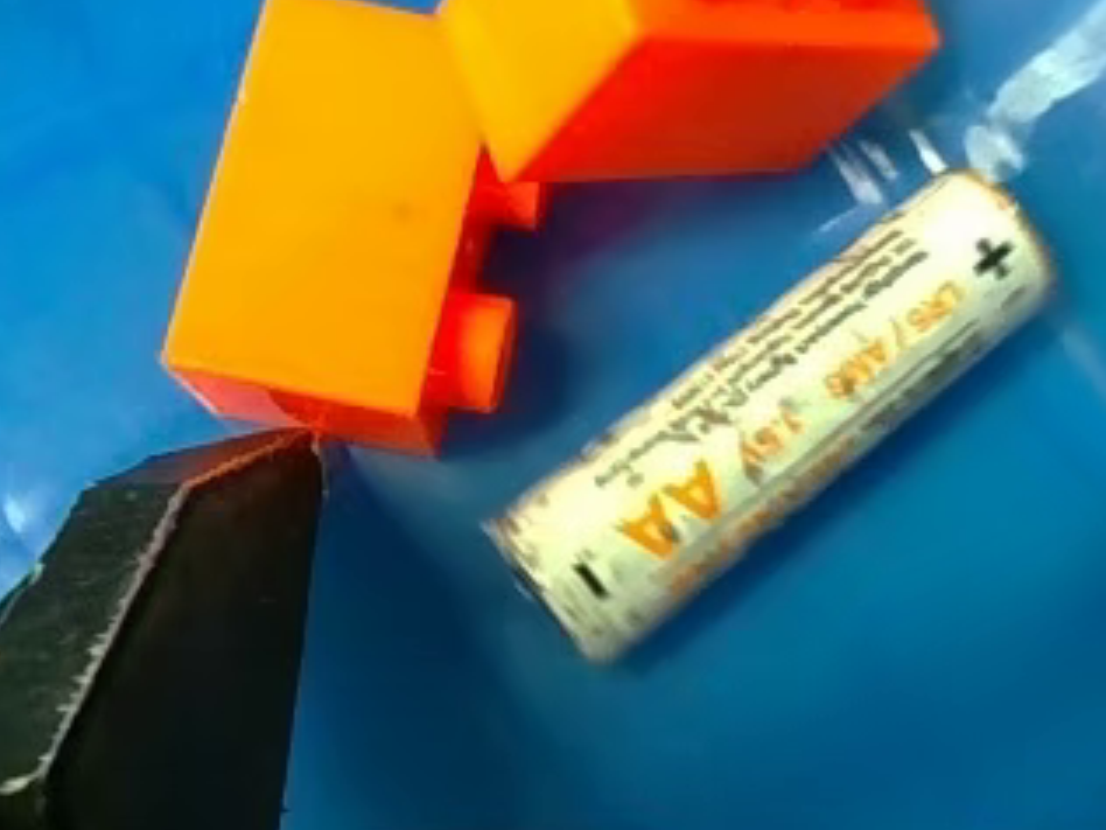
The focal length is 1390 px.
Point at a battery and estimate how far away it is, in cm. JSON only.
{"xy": [771, 411], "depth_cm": 10.1}
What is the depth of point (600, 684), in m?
0.107
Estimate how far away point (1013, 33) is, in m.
0.117
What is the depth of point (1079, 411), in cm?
11.2
